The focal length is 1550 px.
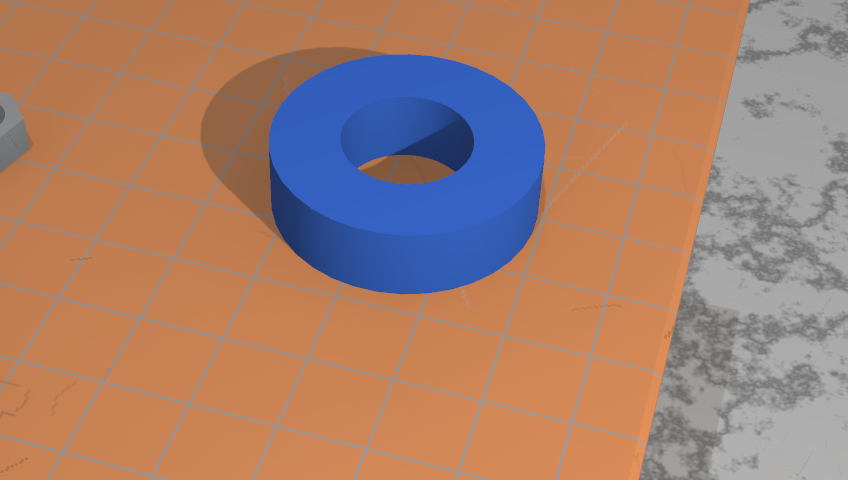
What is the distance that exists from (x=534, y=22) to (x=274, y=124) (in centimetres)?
9.9

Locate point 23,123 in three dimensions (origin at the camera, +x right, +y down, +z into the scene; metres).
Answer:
(-0.099, -0.029, 0.386)

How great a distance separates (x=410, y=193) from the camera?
35.8 cm

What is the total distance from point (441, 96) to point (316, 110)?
31 mm

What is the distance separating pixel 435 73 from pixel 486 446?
10.5 cm

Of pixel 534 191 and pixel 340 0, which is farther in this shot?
pixel 340 0

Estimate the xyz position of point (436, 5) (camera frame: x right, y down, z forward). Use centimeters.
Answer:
(0.4, -6.7, 44.2)

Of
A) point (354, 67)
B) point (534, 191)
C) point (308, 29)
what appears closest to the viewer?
point (534, 191)

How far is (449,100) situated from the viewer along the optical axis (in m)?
0.38

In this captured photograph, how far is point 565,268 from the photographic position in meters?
0.37

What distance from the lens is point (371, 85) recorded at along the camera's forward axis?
0.39 m

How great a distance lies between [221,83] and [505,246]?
0.10m

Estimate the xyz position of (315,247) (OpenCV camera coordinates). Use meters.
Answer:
(-0.025, 0.002, 0.361)

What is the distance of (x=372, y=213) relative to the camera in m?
0.35

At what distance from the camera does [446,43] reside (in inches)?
16.92

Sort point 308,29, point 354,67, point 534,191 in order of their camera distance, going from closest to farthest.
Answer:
point 534,191 < point 354,67 < point 308,29

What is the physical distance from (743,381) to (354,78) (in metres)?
1.11

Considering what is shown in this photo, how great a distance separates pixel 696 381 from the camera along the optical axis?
1.43 metres

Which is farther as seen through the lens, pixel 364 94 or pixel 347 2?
pixel 347 2

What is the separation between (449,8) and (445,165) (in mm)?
67

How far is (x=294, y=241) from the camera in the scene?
0.37m

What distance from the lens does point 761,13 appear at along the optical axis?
185.1 centimetres

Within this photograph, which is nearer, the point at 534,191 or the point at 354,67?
the point at 534,191
